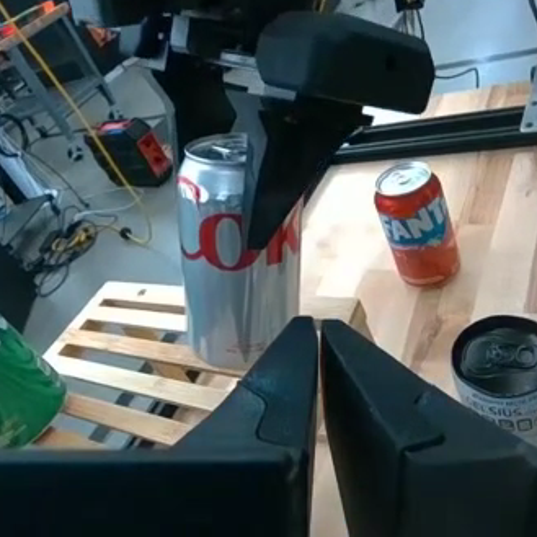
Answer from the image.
Scanning the photo bottom row first and moving up, which gets encountered earlier, the red can near (407,199) or the Diet Coke can near (240,281)?
A: the red can B: the Diet Coke can
B: the Diet Coke can
To tow the red can near (407,199) farther from the Diet Coke can near (240,281), which way should the robot drag it, left or right?
A: right B: left
A: right
With y growing downward, would a filter keeping objects whose y is smaller than the y of the Diet Coke can near (240,281) keep the red can near (407,199)?
A: yes B: no
A: yes
Sweeping the gripper from the image's left edge toward its right edge, which object does it meet first, the Diet Coke can near (240,281) or the red can near (407,199)?
A: the red can B: the Diet Coke can
B: the Diet Coke can
